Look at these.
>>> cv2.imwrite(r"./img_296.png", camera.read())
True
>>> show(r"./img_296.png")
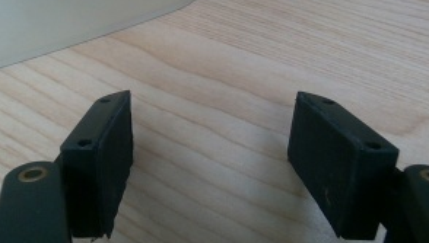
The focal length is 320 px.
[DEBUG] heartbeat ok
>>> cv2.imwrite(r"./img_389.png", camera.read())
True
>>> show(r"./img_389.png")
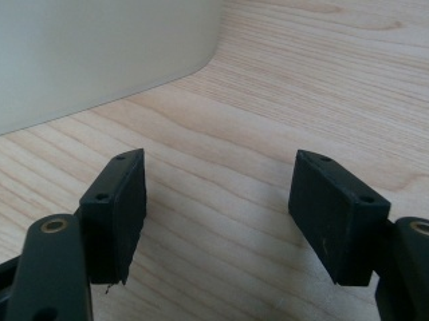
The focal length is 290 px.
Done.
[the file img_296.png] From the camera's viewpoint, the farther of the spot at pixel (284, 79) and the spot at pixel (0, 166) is the spot at pixel (284, 79).
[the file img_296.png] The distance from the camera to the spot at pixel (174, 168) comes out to 10.8 cm.
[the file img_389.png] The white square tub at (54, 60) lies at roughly 10.2 cm from the camera.
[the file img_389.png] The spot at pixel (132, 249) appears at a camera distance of 7.7 cm.
